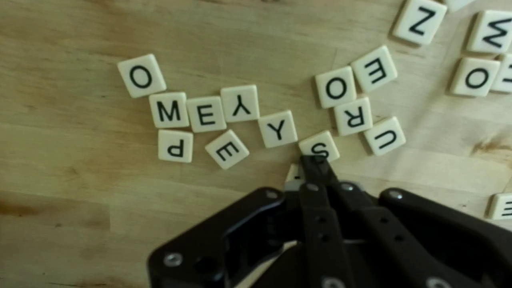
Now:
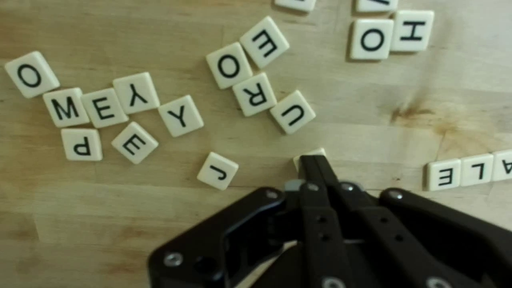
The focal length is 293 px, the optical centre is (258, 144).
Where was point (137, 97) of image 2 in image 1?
[241, 108]
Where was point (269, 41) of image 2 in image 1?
[380, 68]
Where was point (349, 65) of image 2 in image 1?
[447, 98]
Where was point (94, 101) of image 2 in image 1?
[199, 107]
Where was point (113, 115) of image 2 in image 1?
[214, 122]
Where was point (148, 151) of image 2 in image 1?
[239, 158]
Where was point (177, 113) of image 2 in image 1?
[276, 127]
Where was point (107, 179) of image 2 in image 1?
[190, 180]
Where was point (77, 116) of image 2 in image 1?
[179, 119]
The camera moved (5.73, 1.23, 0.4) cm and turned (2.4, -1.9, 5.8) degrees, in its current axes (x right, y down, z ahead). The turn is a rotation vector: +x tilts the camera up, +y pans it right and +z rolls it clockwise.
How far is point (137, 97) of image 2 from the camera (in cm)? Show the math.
Same point in image 1: (241, 108)
Lens distortion: small
Without the rotation = (241, 108) rotated by (-2.4, 1.9, -5.8) degrees = (248, 122)
Disparity in x = 248 - 137 = 111 px
Pixels from centre = 248 - 258 = -10 px
Depth = (focal length * move right - pixels from centre * move ahead) / disparity = (293 * 5.73 - (-10) * 0.4) / 111 = (1678.89 - (-4)) / 111 = 1682.89 / 111 = 15.2 cm
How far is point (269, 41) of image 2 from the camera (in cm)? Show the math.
Same point in image 1: (380, 68)
Lens distortion: small
Without the rotation = (380, 68) rotated by (-2.4, 1.9, -5.8) degrees = (382, 68)
Disparity in x = 382 - 269 = 113 px
Pixels from centre = 382 - 258 = 124 px
Depth = (focal length * move right - pixels from centre * move ahead) / disparity = (293 * 5.73 - 124 * 0.4) / 113 = (1678.89 - 49.6) / 113 = 1629.29 / 113 = 14.4 cm
